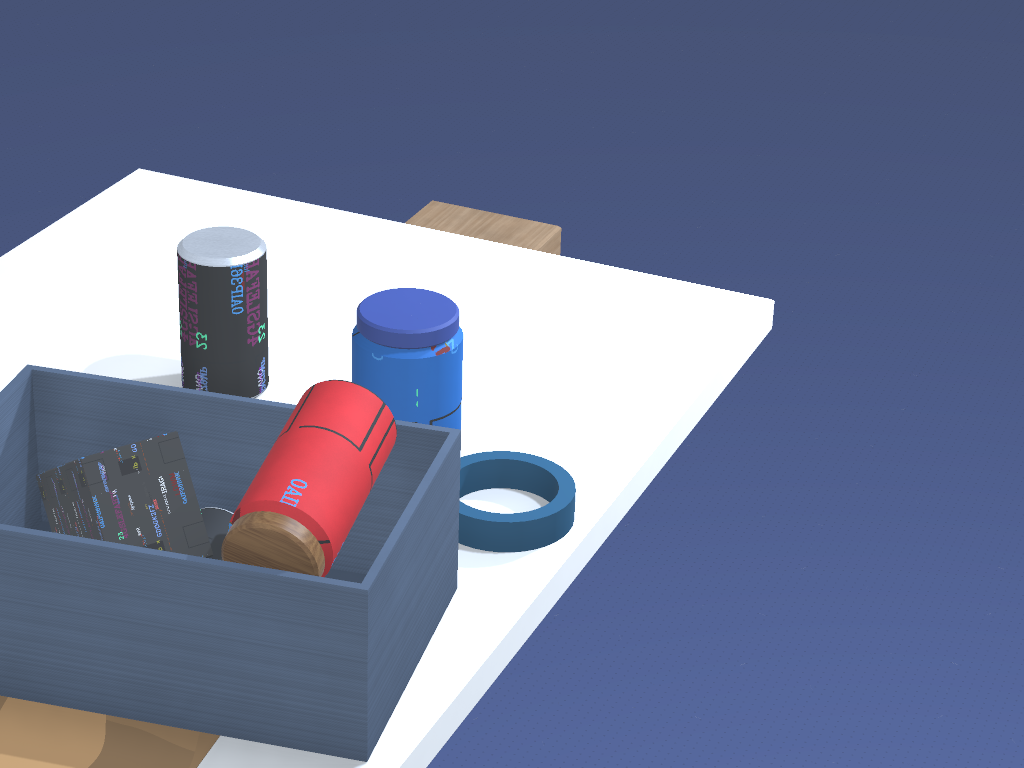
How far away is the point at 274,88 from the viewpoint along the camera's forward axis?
4782 mm

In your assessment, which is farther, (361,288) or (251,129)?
(251,129)

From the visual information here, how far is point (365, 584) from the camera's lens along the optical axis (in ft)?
4.448

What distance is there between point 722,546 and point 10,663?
1916mm

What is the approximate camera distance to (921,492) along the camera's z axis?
341.1cm

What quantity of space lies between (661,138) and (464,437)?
290.6 cm

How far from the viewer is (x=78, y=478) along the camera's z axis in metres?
1.459

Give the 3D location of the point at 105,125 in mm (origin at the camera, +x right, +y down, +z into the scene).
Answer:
(-782, -497, 4574)

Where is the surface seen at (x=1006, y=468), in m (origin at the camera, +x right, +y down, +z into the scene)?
(0.724, 0.124, 3.482)

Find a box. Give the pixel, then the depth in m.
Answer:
(129, 498), 1.451 m

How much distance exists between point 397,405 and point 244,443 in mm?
146

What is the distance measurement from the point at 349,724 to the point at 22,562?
0.707 ft

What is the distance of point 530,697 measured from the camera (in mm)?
2928

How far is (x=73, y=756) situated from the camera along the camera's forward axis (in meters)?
1.401

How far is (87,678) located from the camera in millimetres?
1430

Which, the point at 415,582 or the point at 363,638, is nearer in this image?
the point at 363,638

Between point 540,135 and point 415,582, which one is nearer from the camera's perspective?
point 415,582

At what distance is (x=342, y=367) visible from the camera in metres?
1.859
